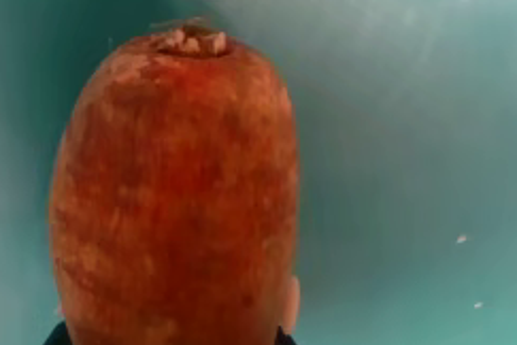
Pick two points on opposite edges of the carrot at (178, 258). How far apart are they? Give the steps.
Real size ≈ 2.6 cm
Endpoints: (54, 258), (292, 258)
Size in pixels = 292 − 54 = 238 px
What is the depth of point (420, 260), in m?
0.108
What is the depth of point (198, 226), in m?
0.069
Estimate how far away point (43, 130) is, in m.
0.093
